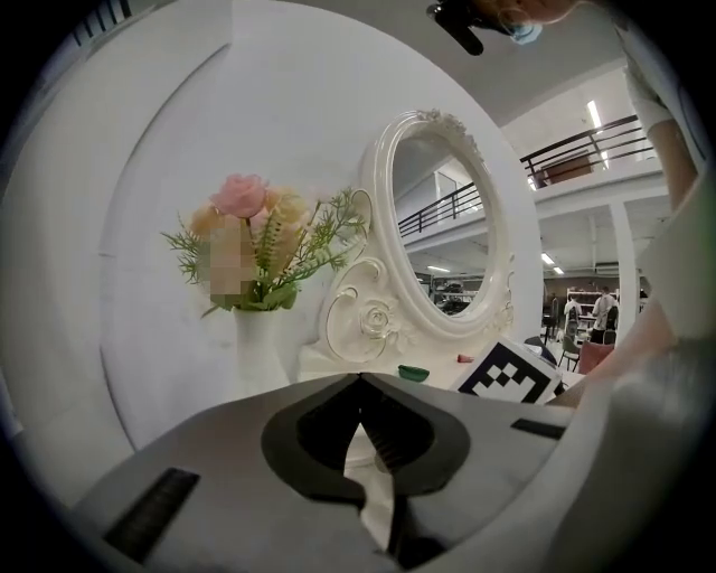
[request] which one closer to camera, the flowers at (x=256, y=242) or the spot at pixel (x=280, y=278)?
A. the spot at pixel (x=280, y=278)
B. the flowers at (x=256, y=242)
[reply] B
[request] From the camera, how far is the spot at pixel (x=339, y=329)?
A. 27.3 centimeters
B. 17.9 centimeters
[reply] A
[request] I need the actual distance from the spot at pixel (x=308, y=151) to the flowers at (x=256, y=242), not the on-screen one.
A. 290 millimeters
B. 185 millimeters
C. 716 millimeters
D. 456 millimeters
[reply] A
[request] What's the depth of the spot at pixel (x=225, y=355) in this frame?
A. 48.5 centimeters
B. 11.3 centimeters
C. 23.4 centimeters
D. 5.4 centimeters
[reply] C
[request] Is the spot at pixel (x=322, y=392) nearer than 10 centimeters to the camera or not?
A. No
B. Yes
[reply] B
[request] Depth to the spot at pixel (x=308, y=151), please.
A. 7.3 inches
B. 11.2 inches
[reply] B
